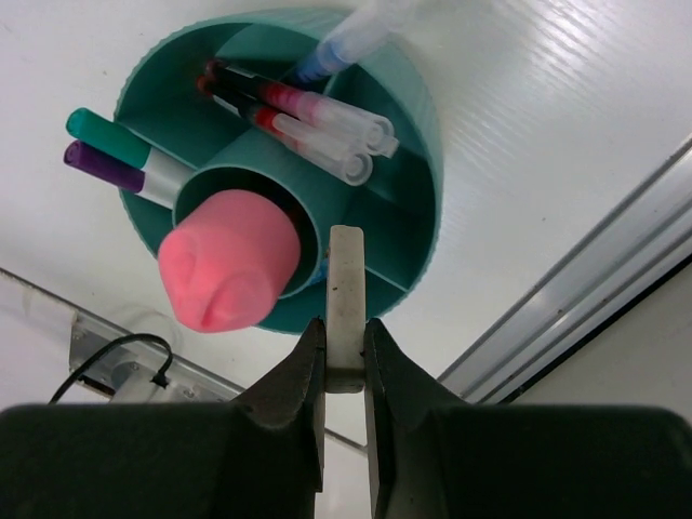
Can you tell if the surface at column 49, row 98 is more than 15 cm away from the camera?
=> yes
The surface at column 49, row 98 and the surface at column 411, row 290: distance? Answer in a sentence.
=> The actual distance between the surface at column 49, row 98 and the surface at column 411, row 290 is close to 27.9 cm.
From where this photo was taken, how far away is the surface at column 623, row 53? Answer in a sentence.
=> The photo places the surface at column 623, row 53 at a depth of 20.8 cm.
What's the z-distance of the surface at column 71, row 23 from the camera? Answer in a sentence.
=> The surface at column 71, row 23 appears at a camera distance of 25.3 cm.
